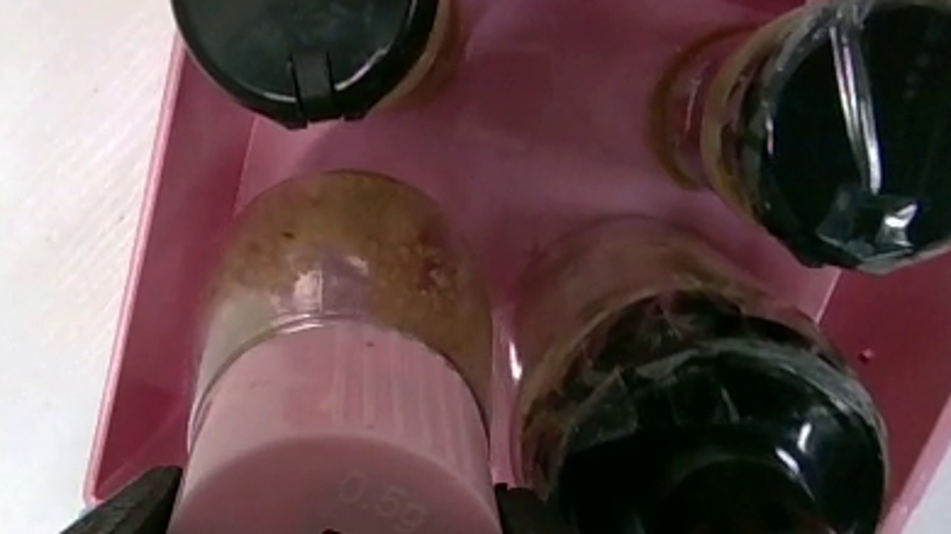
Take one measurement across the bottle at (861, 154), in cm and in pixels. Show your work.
Actual size ≈ 4.1 cm
Edge pixels: (814, 1), (896, 267)
Size in the image = √((896 - 814)² + (267 - 1)²) = 278 px
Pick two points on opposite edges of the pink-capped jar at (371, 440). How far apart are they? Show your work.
Actual size ≈ 4.1 cm
Edge pixels: (191, 440), (486, 440)
Size in the image = 486 - 191 = 295 px
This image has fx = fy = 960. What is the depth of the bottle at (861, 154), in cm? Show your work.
Depth = focal length × actual size / size in the image = 960 × 4.1 / 278 = 14.2 cm
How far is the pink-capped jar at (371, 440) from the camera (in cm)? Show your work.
Depth = focal length × actual size / size in the image = 960 × 4.1 / 295 = 13.3 cm
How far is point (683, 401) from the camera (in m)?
0.14
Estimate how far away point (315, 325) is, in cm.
14.5
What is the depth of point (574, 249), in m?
0.23
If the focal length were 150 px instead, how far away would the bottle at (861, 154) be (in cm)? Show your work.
Depth = focal length × actual size / size in the image = 150 × 4.1 / 278 = 2.2 cm
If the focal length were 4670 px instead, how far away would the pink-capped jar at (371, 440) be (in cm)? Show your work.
Depth = focal length × actual size / size in the image = 4670 × 4.1 / 295 = 64.9 cm
